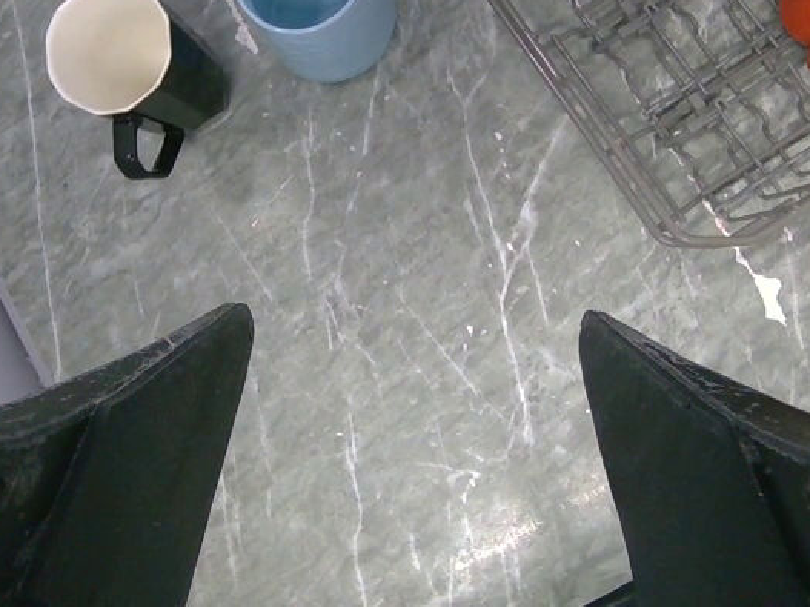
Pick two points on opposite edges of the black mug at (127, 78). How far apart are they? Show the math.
True span ≈ 7.9 cm
Opposite edges: (87, 111), (188, 30)
Span in the image = sqrt((188 - 87)^2 + (111 - 30)^2) = 129 px
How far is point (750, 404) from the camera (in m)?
0.089
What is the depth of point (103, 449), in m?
0.084
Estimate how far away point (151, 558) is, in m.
0.101
